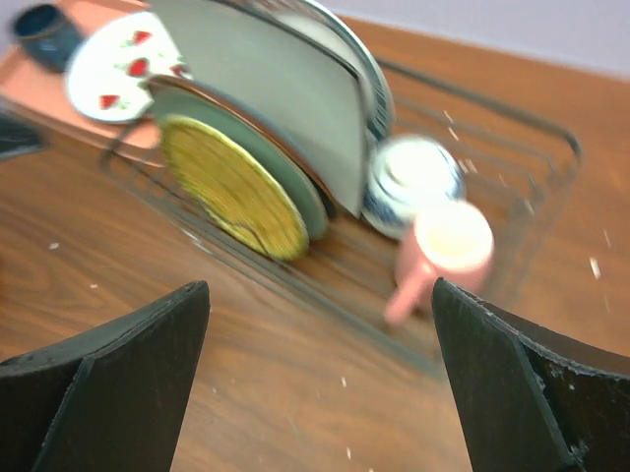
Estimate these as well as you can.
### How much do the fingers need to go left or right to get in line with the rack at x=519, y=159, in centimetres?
I'd say 23.7 cm to the right.

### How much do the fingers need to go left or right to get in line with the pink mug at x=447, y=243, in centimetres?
I'd say 9.8 cm to the right.

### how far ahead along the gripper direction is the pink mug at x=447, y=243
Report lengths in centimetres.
11.0 cm more.

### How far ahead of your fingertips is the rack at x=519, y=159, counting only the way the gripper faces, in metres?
Roughly 0.291 m ahead of the tips.

